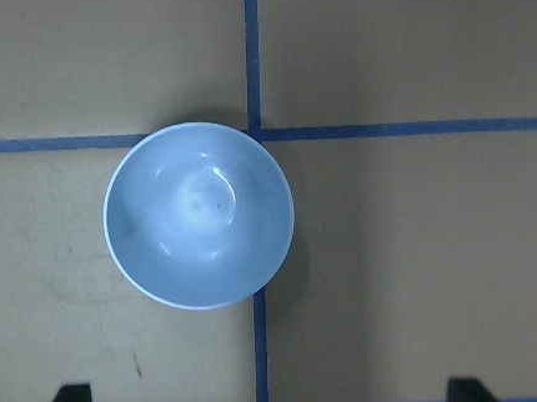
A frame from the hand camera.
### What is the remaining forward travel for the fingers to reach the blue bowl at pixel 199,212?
Along the tool axis, the blue bowl at pixel 199,212 sits beyond the tool tip by 307 mm.

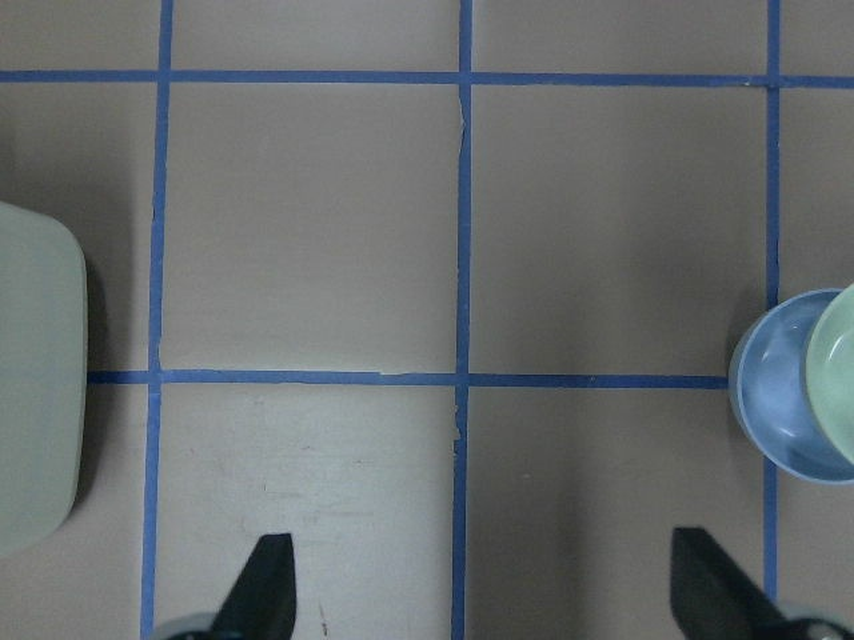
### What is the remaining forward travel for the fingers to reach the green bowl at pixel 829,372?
Along the tool axis, the green bowl at pixel 829,372 sits beyond the tool tip by 263 mm.

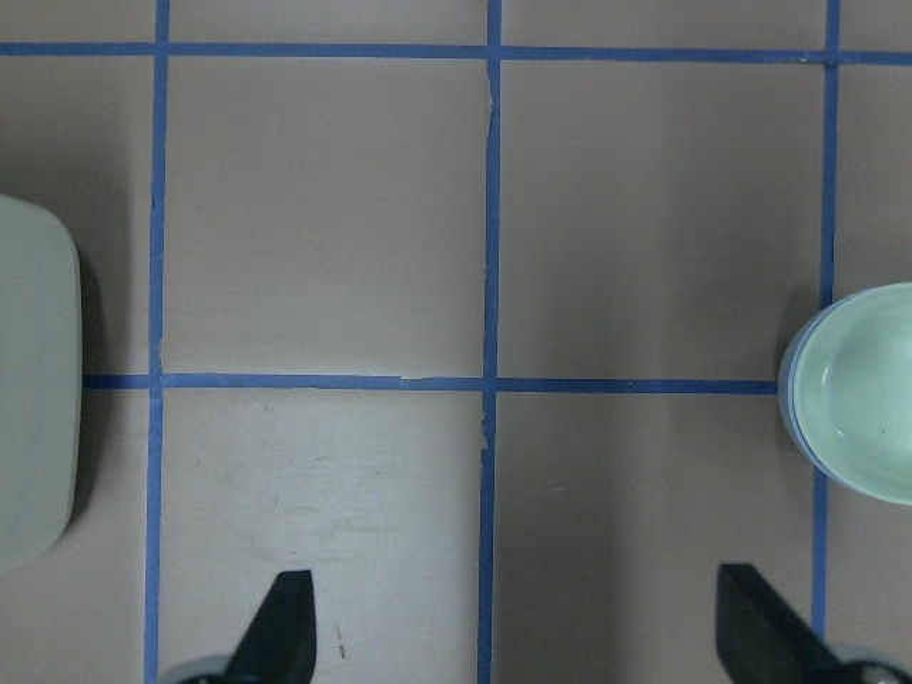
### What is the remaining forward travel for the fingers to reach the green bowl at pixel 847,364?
Along the tool axis, the green bowl at pixel 847,364 sits beyond the tool tip by 311 mm.

